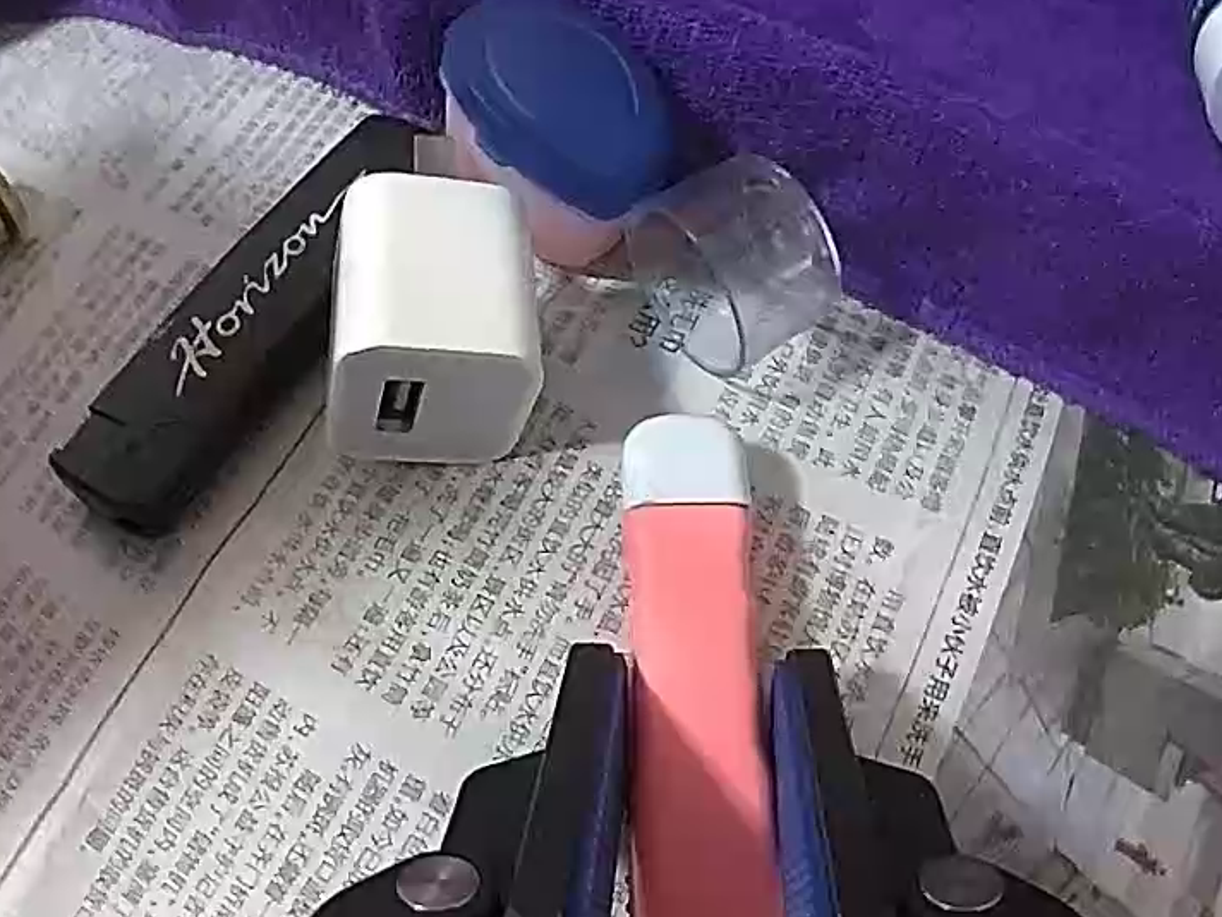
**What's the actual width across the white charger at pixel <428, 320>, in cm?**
About 2.6 cm.

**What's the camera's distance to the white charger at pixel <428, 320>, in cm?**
Looks like 12.2 cm.

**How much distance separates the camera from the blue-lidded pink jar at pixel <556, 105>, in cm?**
About 13.4 cm from the camera.

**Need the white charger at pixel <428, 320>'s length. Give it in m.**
It's about 0.038 m long.

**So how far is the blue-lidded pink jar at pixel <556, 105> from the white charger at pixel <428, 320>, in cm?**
They're about 3.4 cm apart.

